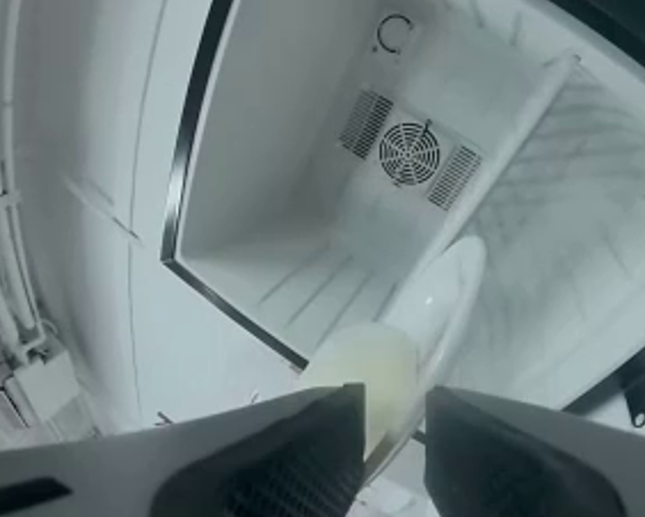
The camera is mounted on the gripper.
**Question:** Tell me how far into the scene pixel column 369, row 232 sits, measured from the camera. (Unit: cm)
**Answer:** Somewhere near 50.5 cm.

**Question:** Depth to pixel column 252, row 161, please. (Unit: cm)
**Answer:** I'd say 38.6 cm.

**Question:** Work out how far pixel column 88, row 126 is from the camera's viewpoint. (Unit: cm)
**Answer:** Somewhere near 153.8 cm.

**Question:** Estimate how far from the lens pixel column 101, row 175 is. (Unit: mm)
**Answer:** The depth is 1629 mm.

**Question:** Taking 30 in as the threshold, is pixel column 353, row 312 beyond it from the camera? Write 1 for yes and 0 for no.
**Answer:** 0

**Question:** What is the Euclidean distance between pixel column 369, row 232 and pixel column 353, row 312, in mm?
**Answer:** Estimated: 131 mm.

